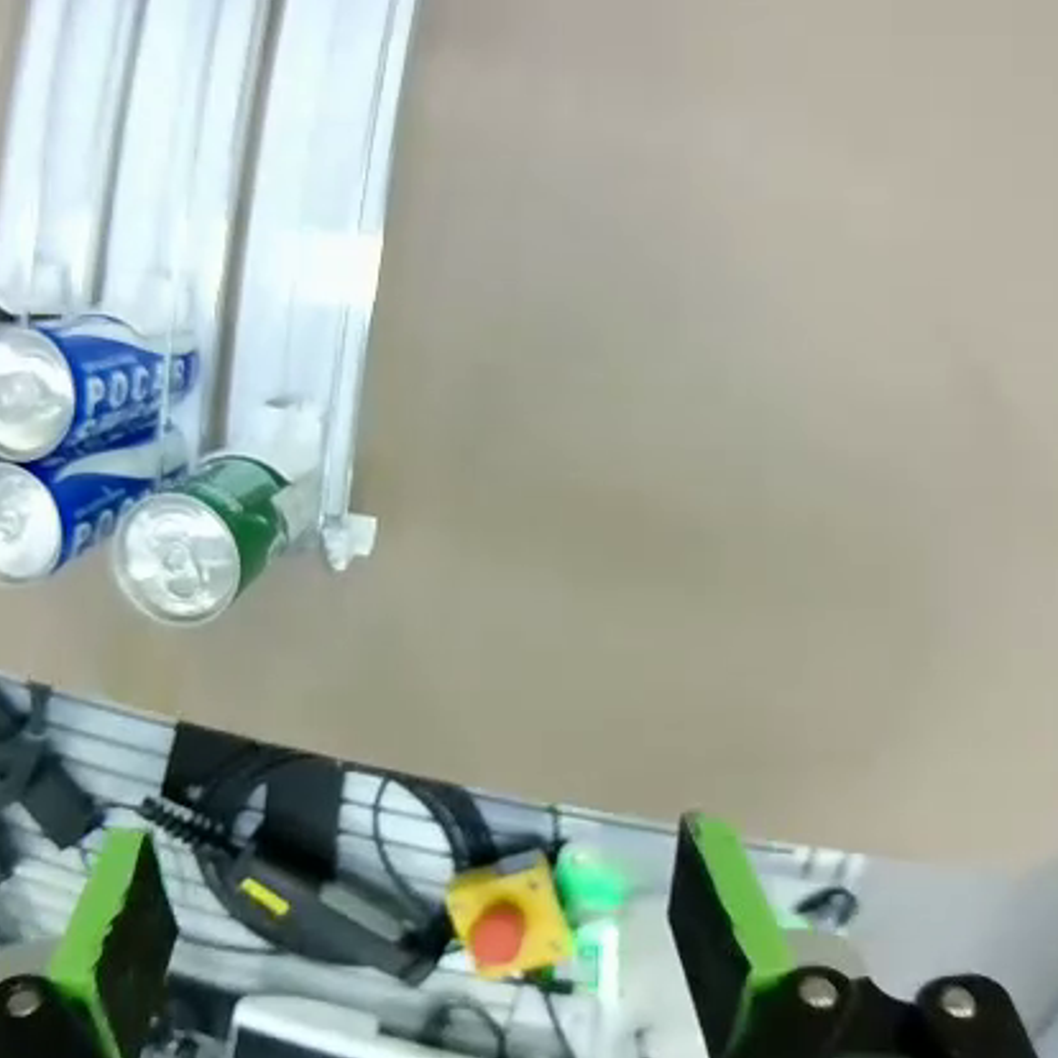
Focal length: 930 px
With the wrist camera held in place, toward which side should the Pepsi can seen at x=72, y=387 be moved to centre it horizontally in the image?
right
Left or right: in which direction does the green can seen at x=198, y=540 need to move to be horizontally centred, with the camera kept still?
right
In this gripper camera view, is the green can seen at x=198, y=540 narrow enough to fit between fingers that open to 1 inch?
no
